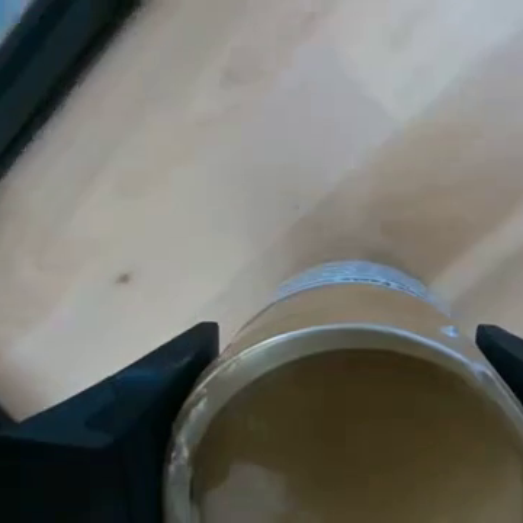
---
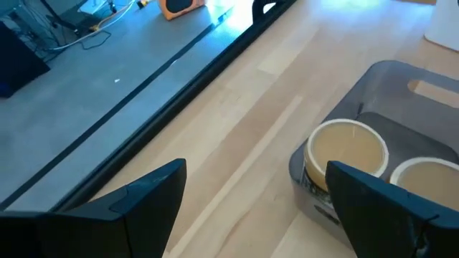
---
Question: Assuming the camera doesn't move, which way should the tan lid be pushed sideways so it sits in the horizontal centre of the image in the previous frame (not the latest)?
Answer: Left

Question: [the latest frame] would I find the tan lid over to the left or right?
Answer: Right

